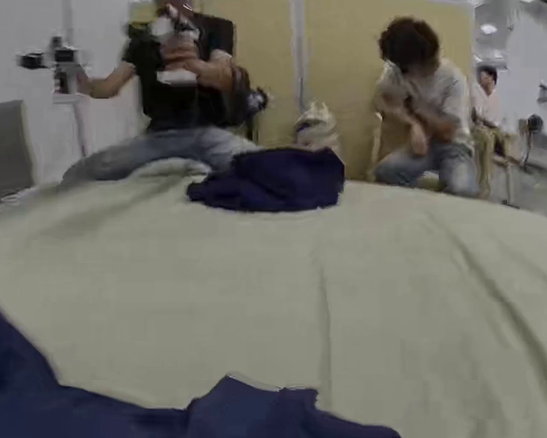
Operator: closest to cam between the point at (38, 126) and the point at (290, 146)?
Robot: point at (38, 126)
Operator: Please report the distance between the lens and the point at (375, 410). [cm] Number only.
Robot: 27
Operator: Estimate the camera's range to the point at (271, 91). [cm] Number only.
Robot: 199
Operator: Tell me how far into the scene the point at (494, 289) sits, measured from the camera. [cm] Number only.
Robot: 49
